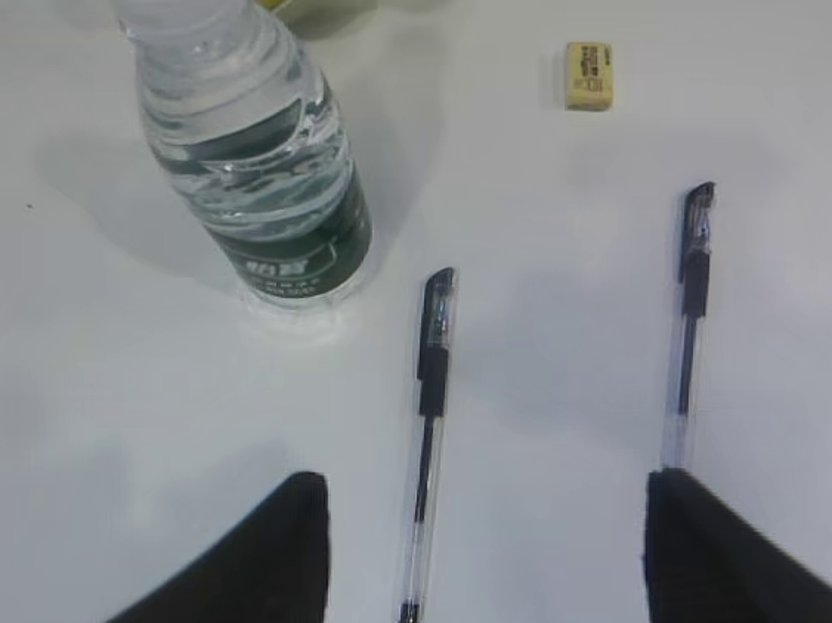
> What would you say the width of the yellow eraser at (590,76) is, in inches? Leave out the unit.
0.9
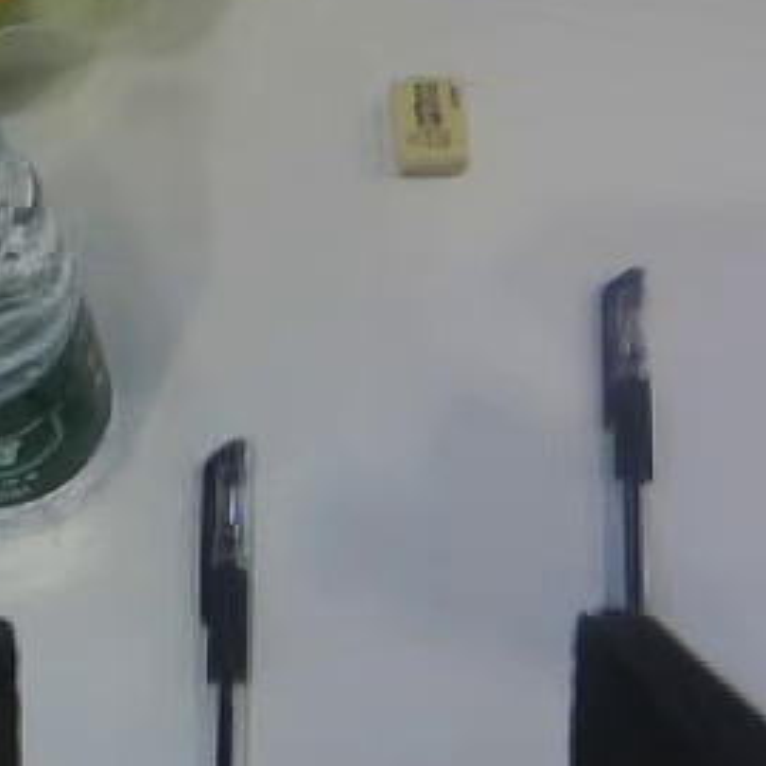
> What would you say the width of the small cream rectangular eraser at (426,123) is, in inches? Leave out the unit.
0.9
